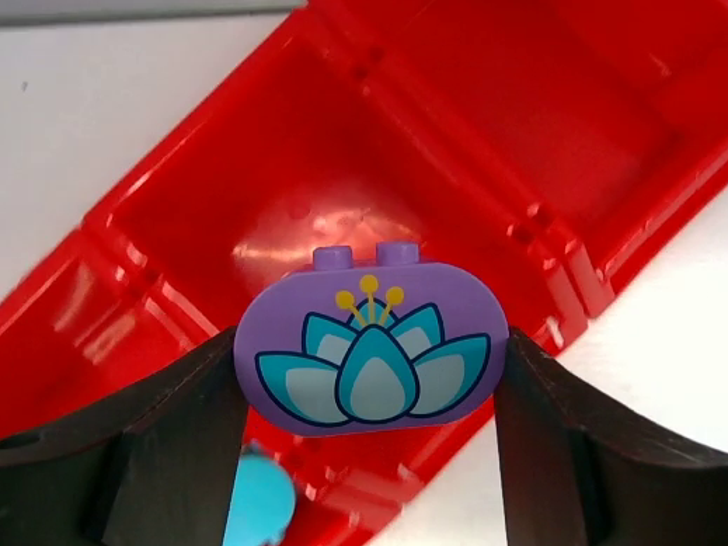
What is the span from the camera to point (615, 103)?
274mm

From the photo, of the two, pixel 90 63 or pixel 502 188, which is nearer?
pixel 502 188

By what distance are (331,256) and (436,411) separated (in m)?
0.043

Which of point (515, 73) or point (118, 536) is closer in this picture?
point (118, 536)

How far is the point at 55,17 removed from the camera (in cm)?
30.7

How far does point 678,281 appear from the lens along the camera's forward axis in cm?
27.4

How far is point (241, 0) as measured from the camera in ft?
0.973

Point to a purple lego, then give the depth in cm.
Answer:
[369, 347], 12.2 cm

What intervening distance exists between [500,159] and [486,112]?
85 millimetres

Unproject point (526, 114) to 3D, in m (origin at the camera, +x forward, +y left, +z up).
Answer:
(0.279, -0.084, 0.082)

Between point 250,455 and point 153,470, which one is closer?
point 153,470

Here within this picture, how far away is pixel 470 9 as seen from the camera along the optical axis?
28.1 cm

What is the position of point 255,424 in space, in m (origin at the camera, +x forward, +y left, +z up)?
(0.206, 0.040, -0.057)

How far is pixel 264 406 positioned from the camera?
12.4 cm

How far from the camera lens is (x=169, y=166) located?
0.210m

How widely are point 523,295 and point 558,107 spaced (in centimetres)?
10.7

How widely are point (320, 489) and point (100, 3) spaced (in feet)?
0.922

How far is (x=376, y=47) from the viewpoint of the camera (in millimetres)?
208
